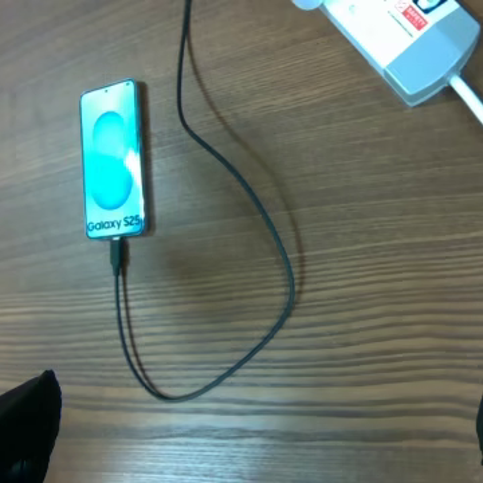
From where the picture was taken, the phone at pixel (110, 136) is about 41 cm away.
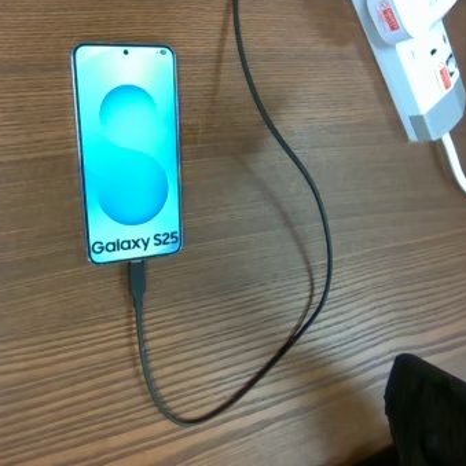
From where the picture was taken, the phone at pixel (123, 73) is about 29 cm away.
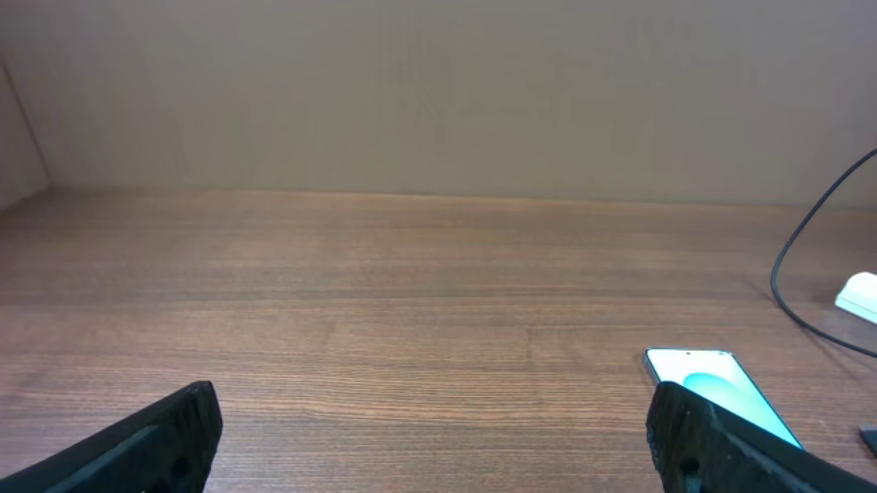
From where the picture was taken, the phone at pixel (705, 370) is about 33 cm away.
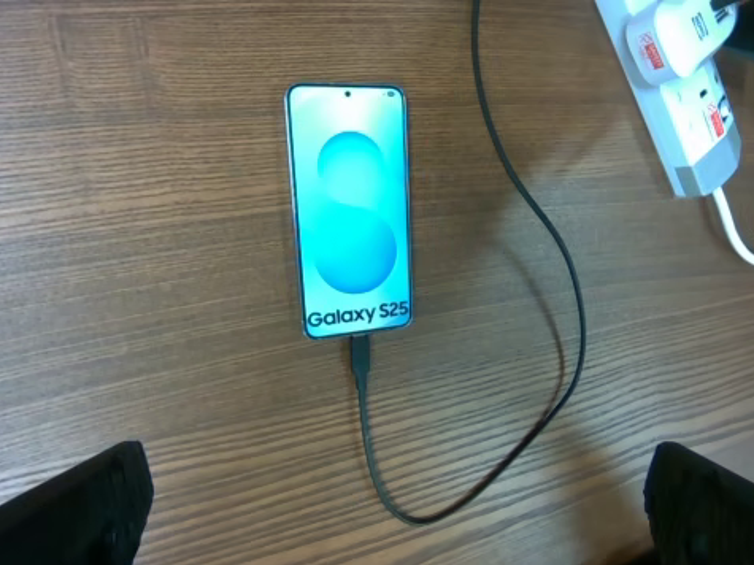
From where the picture was taken, the phone at pixel (345, 118) is about 29 cm away.
